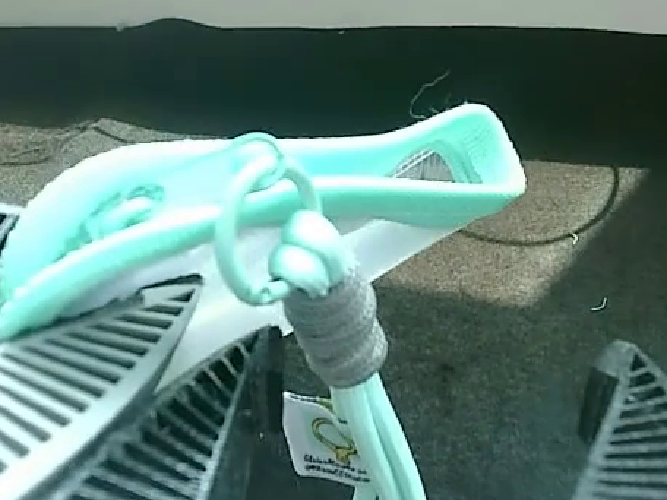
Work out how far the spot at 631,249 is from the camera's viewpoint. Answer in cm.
It's roughly 32.3 centimeters from the lens.
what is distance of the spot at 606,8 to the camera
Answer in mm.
About 382 millimeters from the camera.
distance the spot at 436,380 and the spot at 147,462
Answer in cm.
Straight line: 22.3 centimeters.
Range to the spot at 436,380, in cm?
Around 30.0 centimeters.
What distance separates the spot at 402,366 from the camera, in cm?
30.7 centimeters, roughly.
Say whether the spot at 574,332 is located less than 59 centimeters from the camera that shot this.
Yep
